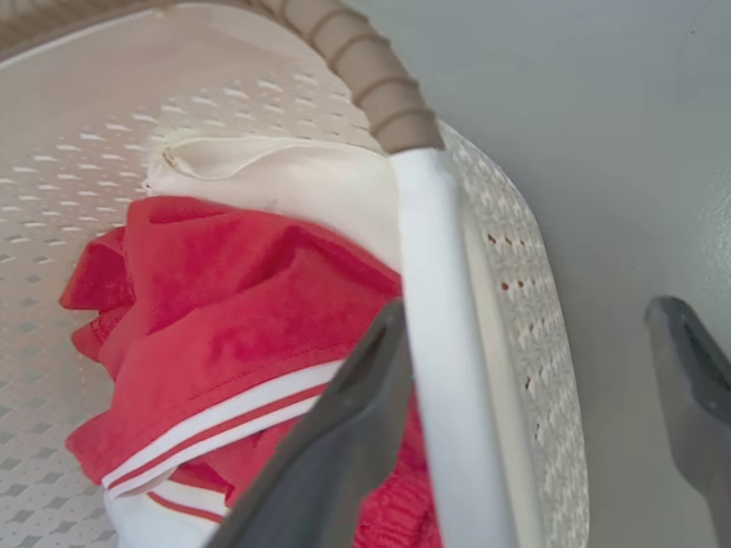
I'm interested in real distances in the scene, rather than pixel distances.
- dist the point at 194,171 to the point at 446,24: 11.2 cm
- the point at 42,493 camera depth: 29.3 cm
- the point at 596,121 distance to camera: 19.7 cm
- the point at 446,24 range from camera: 22.7 cm
- distant one of the point at 194,171, the point at 367,274: The point at 194,171
- distance from camera to the point at 658,85: 18.5 cm
